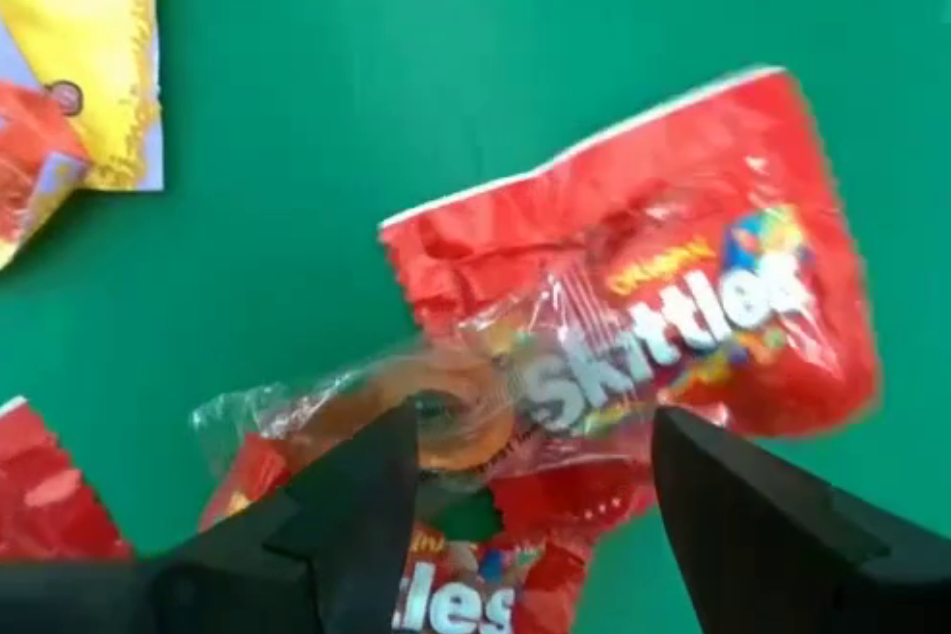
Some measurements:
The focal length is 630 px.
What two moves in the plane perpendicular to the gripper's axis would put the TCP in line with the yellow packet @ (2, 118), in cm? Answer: Shift 8.3cm left and 5.4cm up.
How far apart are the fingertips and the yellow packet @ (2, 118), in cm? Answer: The yellow packet @ (2, 118) is 9.9cm away.
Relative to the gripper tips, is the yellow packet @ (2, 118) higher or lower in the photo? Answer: The yellow packet @ (2, 118) is higher in the photo.
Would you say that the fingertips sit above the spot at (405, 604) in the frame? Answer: Yes.
